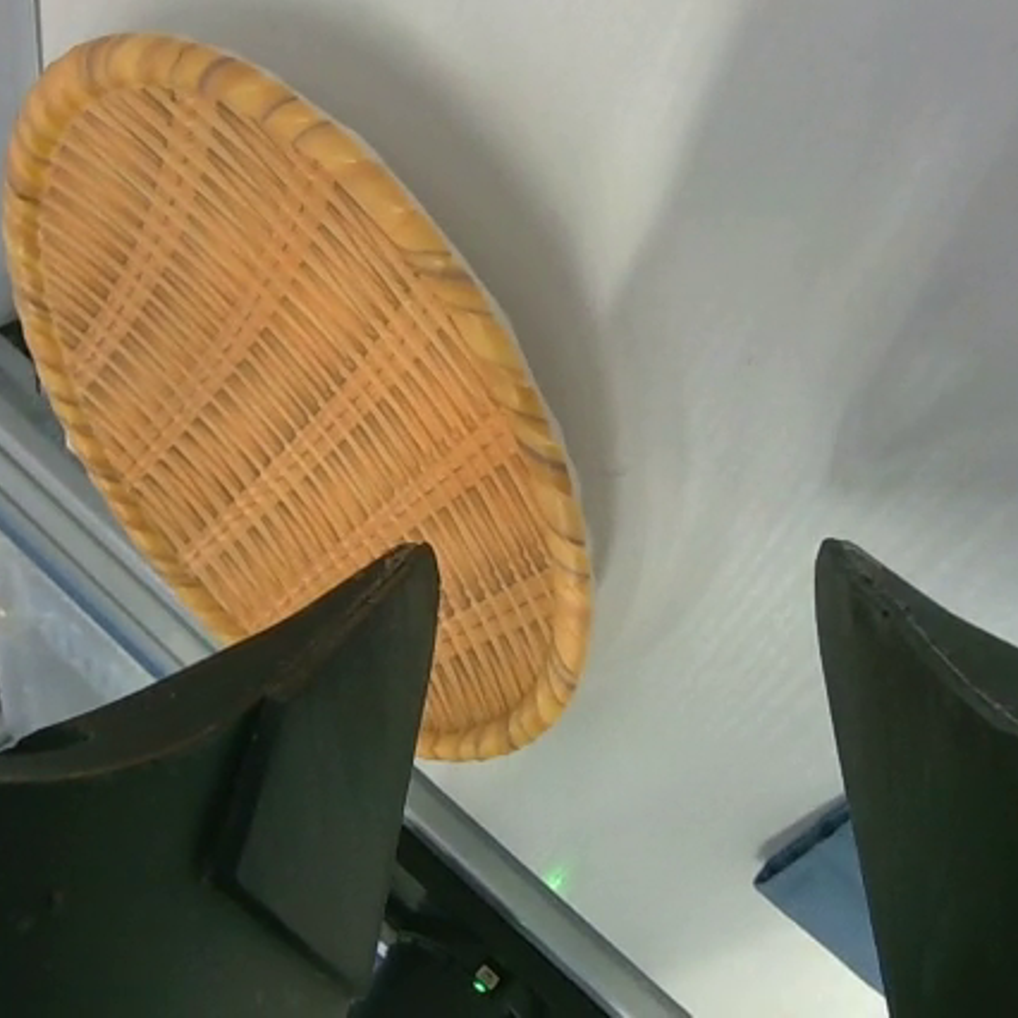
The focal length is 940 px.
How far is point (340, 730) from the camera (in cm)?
10.1
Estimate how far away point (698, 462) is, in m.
0.171
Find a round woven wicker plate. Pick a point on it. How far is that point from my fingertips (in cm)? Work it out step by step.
Where the fingertips would meet: at (622, 566), depth: about 14.9 cm
Round woven wicker plate: at (271, 373), depth: about 21.6 cm
Forward = object depth - fingertip depth = 21.6 - 14.9 = 6.7 cm
Right of the fingertips: about -8.1 cm
Down from the fingertips: about -3.6 cm
Distance = sqrt(forward^2 + right^2 + down^2) = sqrt(6.7^2 + (-8.1)^2 + (-3.6)^2) = 11.1 cm
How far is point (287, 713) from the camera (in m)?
0.086
